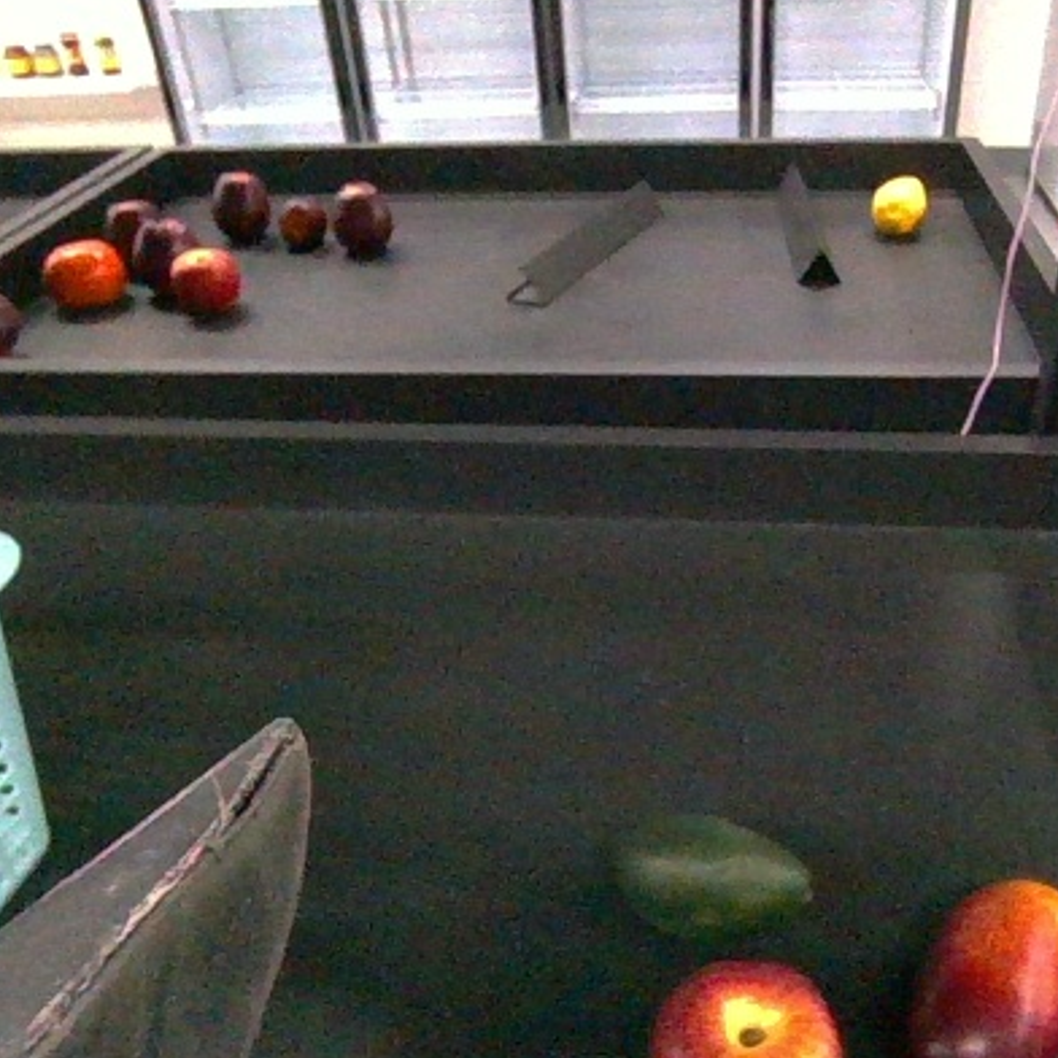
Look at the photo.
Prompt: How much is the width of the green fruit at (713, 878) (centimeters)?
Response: Roughly 6.0 centimetres

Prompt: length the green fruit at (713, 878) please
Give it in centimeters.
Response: Roughly 9.6 centimetres

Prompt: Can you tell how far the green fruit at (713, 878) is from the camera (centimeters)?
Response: Roughly 51.8 centimetres

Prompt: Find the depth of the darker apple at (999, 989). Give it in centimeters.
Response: Roughly 46.1 centimetres

